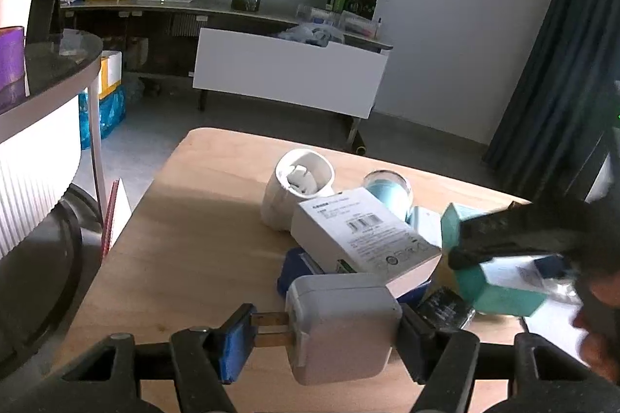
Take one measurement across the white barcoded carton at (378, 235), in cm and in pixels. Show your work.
Actual size: about 9.1 cm
Opposite edges: (292, 220), (439, 247)
Size in pixels = sqrt((439 - 292)^2 + (247 - 220)^2) = 149 px
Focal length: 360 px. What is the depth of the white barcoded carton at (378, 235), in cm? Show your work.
Depth = focal length * actual size / size in pixels = 360 * 9.1 / 149 = 22.0 cm
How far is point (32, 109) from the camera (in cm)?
26.7
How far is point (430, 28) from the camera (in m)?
1.336
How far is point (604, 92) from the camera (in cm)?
91.8
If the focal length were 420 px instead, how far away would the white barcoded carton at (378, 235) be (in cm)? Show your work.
Depth = focal length * actual size / size in pixels = 420 * 9.1 / 149 = 25.7 cm
